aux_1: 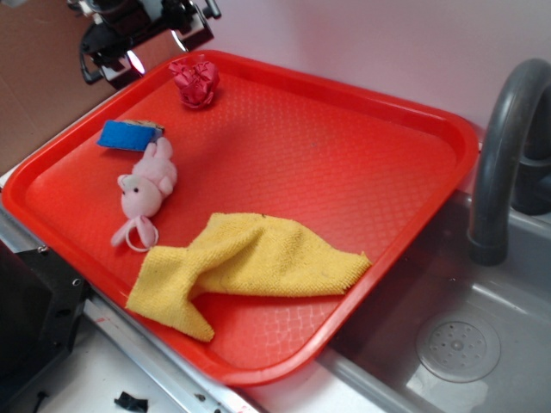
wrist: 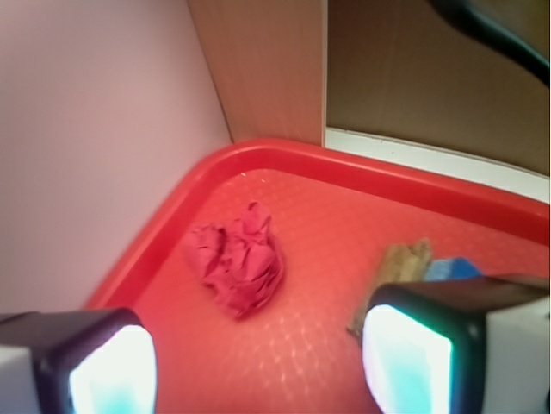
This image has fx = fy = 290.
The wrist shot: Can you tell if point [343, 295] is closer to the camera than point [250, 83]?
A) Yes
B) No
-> A
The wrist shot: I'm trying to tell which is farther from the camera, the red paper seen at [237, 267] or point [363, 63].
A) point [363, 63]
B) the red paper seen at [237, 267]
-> A
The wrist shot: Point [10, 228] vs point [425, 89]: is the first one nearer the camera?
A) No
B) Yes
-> B
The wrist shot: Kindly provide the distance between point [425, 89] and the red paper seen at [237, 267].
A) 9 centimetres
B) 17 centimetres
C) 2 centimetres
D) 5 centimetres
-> B
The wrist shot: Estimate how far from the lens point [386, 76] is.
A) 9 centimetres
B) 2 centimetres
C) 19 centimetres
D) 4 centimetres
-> C
